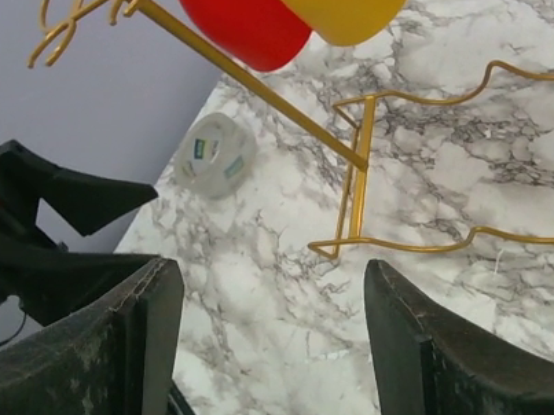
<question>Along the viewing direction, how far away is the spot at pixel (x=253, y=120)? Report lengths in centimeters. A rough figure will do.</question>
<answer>72 centimeters</answer>
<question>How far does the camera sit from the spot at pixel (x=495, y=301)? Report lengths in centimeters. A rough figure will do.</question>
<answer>41 centimeters</answer>
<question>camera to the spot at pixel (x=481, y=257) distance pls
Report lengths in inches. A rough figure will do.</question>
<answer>17 inches</answer>
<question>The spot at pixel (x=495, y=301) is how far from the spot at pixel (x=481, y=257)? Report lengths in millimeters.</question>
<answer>39 millimeters</answer>
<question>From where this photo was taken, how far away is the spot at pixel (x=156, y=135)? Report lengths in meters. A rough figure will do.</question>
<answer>0.86 meters</answer>
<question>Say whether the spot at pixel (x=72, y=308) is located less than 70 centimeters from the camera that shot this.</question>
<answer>yes</answer>
